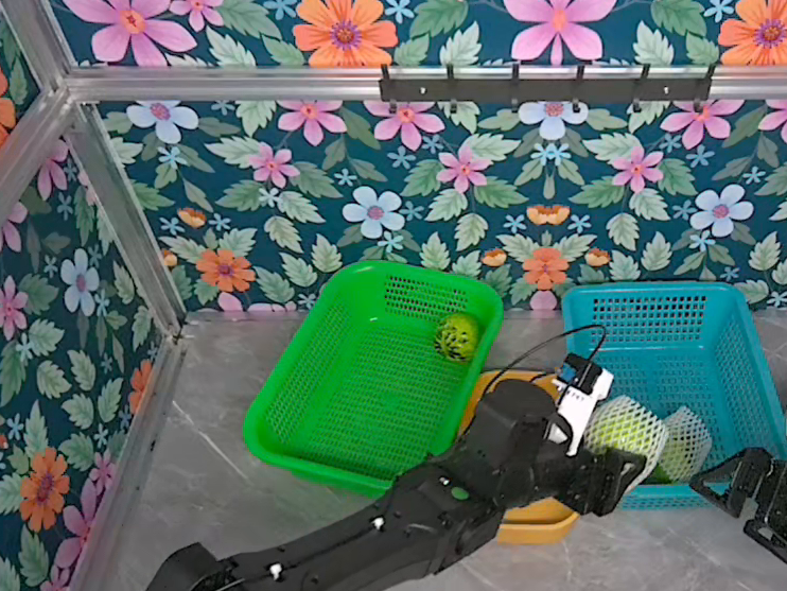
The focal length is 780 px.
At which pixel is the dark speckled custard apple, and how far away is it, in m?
(455, 339), 1.111 m
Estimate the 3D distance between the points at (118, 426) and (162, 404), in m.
0.067
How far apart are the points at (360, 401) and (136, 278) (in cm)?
39.9
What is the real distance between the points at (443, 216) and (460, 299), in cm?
12.3
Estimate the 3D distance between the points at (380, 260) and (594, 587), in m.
0.581
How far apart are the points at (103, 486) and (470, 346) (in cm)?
54.8
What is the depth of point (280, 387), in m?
1.030
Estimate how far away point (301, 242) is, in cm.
115.7
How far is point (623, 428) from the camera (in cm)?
80.8
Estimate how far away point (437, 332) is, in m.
1.129
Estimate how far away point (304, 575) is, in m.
0.506
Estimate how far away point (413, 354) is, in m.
1.169
